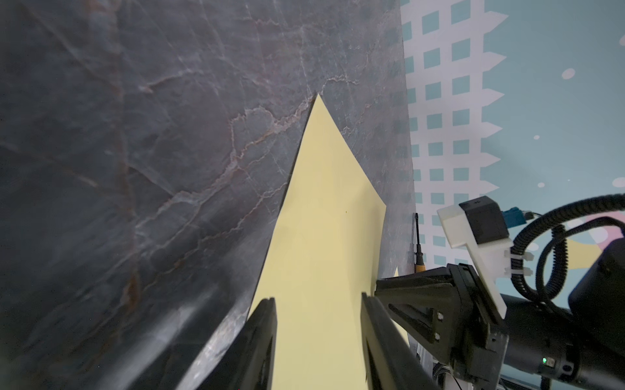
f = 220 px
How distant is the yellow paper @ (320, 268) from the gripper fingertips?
approx 0.062 metres
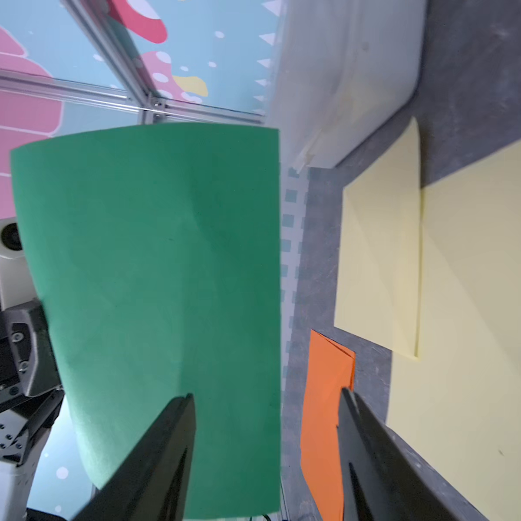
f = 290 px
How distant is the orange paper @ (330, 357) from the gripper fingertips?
approx 0.346 metres
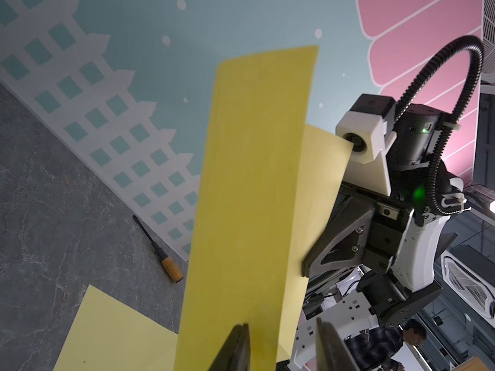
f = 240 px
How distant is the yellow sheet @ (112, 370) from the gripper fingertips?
approx 0.332 metres
